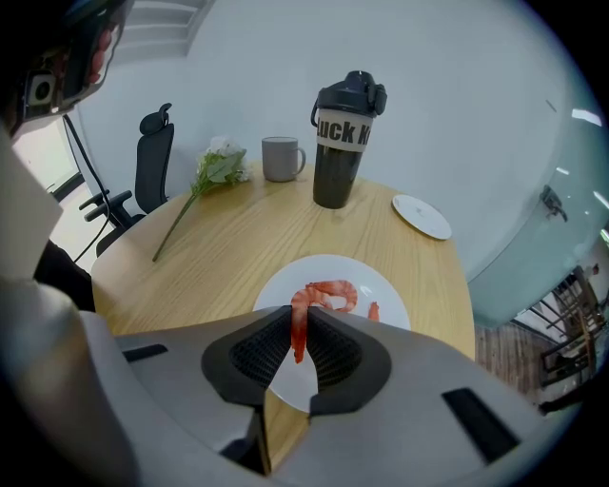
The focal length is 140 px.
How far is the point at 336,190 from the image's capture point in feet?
0.765

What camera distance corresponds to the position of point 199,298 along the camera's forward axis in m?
0.132

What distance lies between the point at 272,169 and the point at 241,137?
2.517 ft

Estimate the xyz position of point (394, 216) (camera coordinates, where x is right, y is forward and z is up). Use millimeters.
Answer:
(190, 266, 48)

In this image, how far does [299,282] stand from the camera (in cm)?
14.8

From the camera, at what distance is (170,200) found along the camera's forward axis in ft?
0.857

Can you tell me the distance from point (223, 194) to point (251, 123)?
742mm

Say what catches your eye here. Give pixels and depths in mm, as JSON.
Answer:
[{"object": "plate", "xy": [285, 283], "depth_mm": 145}, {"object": "shrimp", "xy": [297, 332], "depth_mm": 100}, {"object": "worktop", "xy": [220, 237], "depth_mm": 197}]

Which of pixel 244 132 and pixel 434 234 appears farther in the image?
pixel 244 132

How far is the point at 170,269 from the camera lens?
150 mm

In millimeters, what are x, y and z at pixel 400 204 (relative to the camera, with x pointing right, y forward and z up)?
(226, 292, 83)

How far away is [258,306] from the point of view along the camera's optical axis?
12.5 cm

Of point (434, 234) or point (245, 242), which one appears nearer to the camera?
point (245, 242)

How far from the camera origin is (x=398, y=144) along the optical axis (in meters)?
0.475

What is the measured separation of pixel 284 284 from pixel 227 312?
0.212 feet

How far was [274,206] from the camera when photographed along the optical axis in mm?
256

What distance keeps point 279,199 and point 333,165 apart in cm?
12.3

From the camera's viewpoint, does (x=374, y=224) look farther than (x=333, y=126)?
Yes
